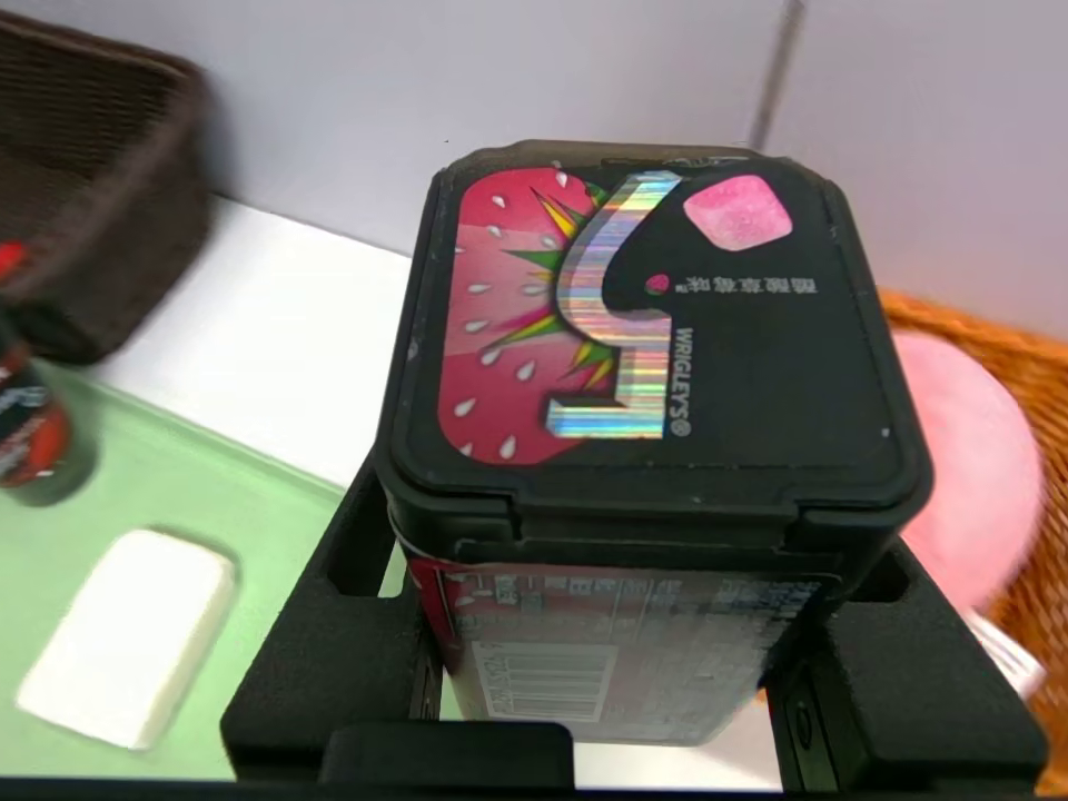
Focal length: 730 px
[request] Were the photo reflected across its horizontal midline, where would the soap bar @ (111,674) end up, left or right?
a: left b: right
[reply] a
[request] Sorting the image centre and the soap bar by x ascending, which comes first, the centre or the object?
a: the centre b: the object
[reply] b
